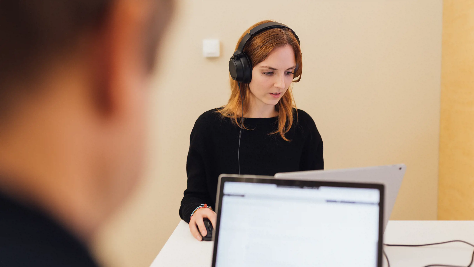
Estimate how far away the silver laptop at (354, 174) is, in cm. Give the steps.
Edges: (274, 175), (385, 227)
Real span ≈ 25.3 cm
Span in the image = √((385 − 274)² + (227 − 175)²) = 123 px
Focal length ≈ 330 px
Distance = focal length × real span / span in the image = 330 × 25.3 / 123 = 67.9 cm
